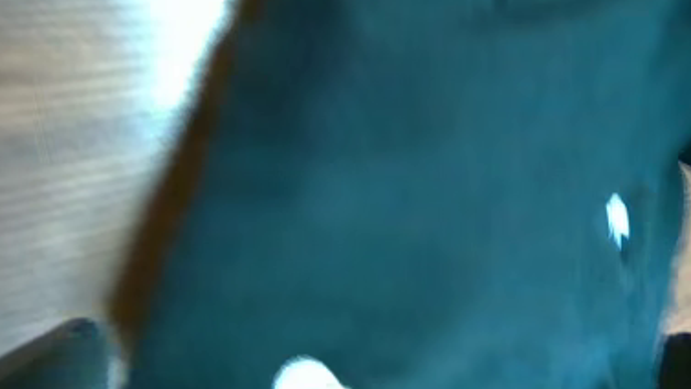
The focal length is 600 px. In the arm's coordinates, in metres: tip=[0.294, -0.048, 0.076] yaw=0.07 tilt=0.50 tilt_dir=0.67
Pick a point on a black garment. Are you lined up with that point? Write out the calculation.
Black garment: pixel (492, 57)
Where the gripper would land: (277, 227)
Offset right in the picture: about 0.062 m
Offset up in the picture: about 0.044 m
Picture right, in the arm's axes = (cos(yaw), sin(yaw)) = (cos(0.07), sin(0.07)) = (0.998, 0.070)
Picture up, in the arm's axes = (-sin(yaw), cos(yaw)) = (-0.070, 0.998)
Move = offset right * picture right + offset up * picture up = 0.062 * (0.998, 0.070) + 0.044 * (-0.070, 0.998) = (0.059, 0.048) m
Goal = tip + move = (0.294, -0.048) + (0.059, 0.048) = (0.353, 0.000) m
Distance to move = sqrt(0.059^2 + 0.048^2) = 0.076 m
Lined up (within 0.02 m)? 0.076 >= 0.02, so no
